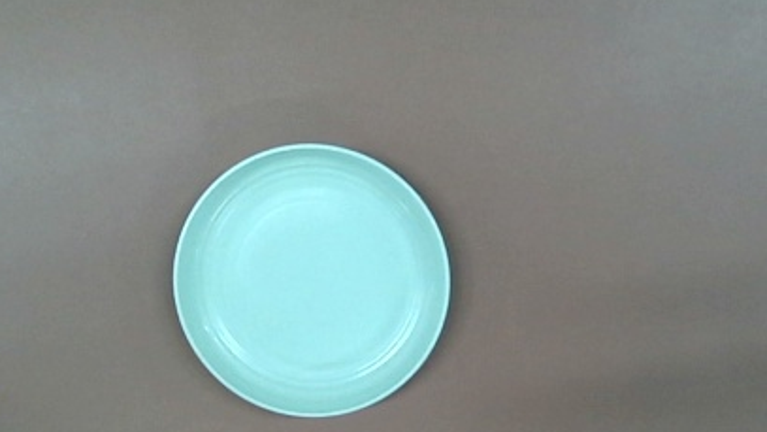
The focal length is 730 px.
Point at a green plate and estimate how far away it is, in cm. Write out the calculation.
Location: (313, 282)
Opposite edges: (172, 280), (451, 280)
Apparent span = 451 - 172 = 279 px
Actual span ≈ 20.1 cm
Distance from the camera = focal length * actual span / apparent span = 730 * 20.1 / 279 = 52.6 cm
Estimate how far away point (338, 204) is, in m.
0.535
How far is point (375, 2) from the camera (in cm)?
51.5
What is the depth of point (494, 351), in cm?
55.9
